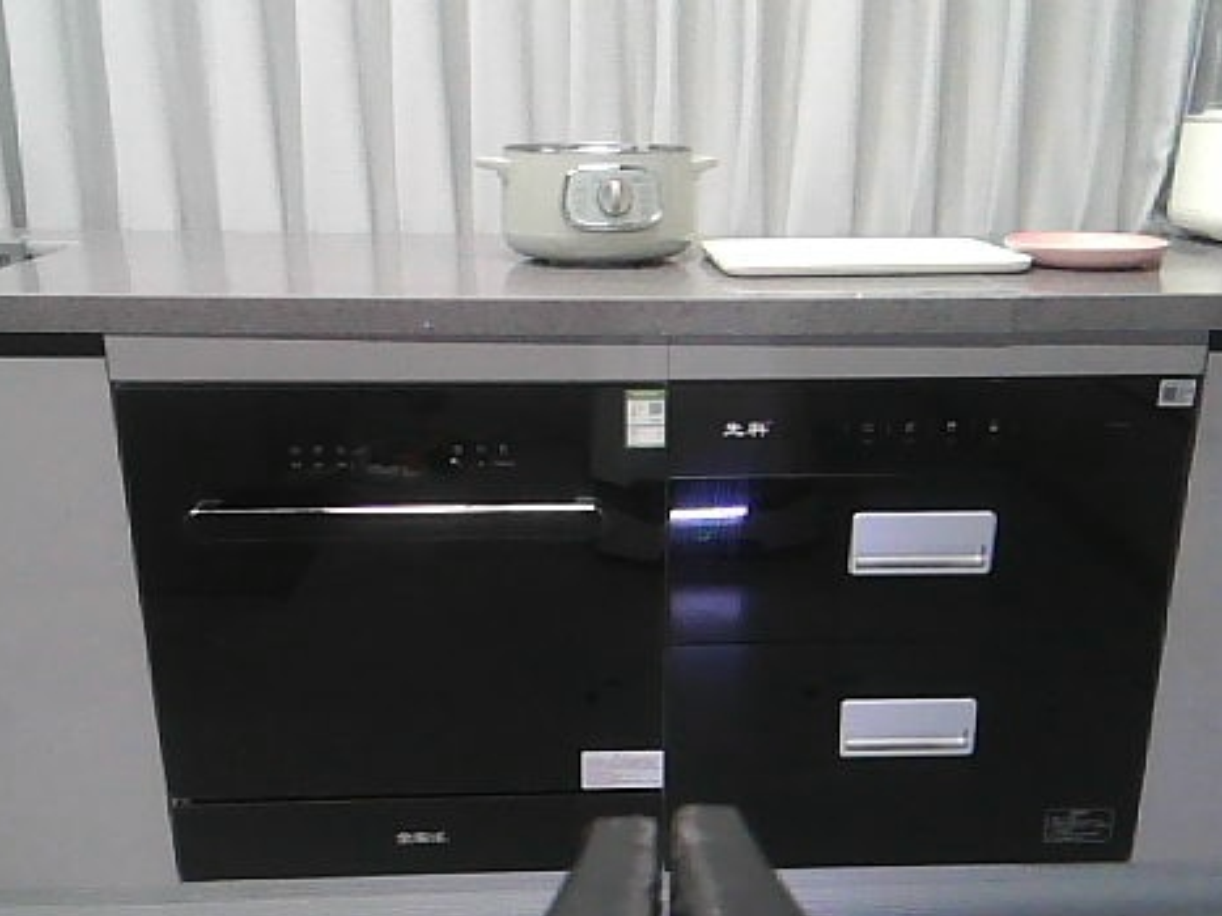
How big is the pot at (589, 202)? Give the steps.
True size ≈ 23.3 cm
Edge pixels: (503, 202), (694, 202)
Size in the image = 694 - 503 = 191 px
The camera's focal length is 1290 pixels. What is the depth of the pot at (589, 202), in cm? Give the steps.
Distance = focal length * true size / size in the image = 1290 * 23.3 / 191 = 157.4 cm
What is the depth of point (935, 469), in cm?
145.3
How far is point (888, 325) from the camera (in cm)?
137.7
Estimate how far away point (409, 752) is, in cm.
153.2
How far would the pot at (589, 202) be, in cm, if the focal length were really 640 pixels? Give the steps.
Distance = focal length * true size / size in the image = 640 * 23.3 / 191 = 78.1 cm
